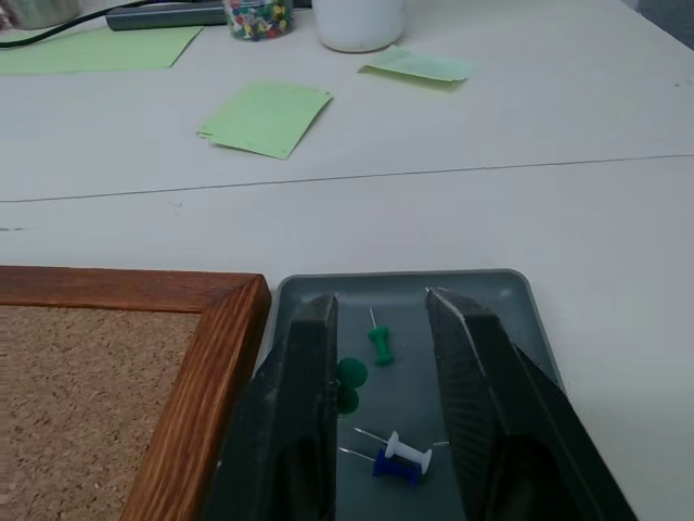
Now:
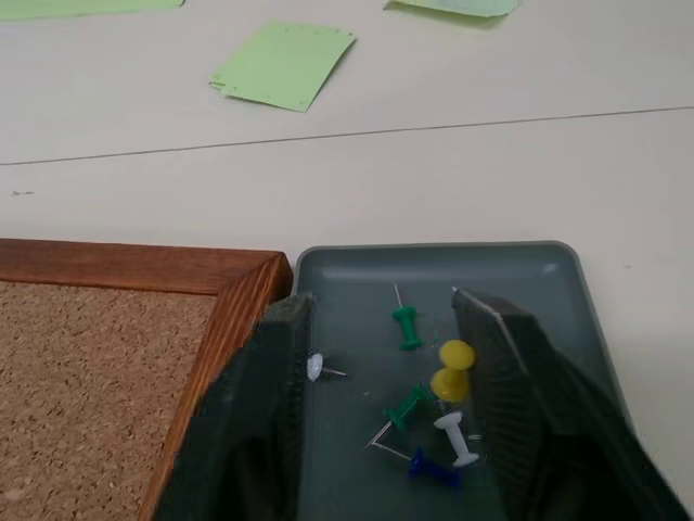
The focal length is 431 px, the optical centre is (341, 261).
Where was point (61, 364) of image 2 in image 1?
[49, 378]
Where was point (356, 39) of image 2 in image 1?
[332, 98]
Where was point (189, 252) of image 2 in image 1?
[176, 276]
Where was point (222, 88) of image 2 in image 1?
[209, 137]
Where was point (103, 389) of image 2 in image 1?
[90, 399]
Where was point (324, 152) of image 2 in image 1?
[303, 193]
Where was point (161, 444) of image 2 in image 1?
[145, 446]
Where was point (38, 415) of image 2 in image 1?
[25, 425]
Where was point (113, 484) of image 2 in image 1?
[98, 485]
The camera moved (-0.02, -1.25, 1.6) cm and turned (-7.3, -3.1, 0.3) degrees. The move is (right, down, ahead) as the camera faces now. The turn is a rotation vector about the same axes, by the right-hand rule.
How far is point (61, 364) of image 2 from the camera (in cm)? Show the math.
Match in image 1: (49, 378)
Lens distortion: small
Without the rotation = (49, 378) rotated by (7.3, 3.1, -0.3) degrees = (89, 319)
Shift in y = 319 − 364 = -45 px
Pixels from centre = 319 − 261 = 58 px
Depth = (focal length × move down − pixels from centre × move ahead) / shift = (431 × (-1.25) − 58 × 1.6) / (-45) = (-538.75 − 92.8) / (-45) = -631.55 / (-45) = 14.0 cm
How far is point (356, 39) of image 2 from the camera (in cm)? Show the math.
Match in image 1: (332, 98)
Lens distortion: small
Without the rotation = (332, 98) rotated by (7.3, 3.1, -0.3) degrees = (354, 32)
Shift in y = 32 − 39 = -7 px, too small to triangulate
Depth ≈ 27.0 cm
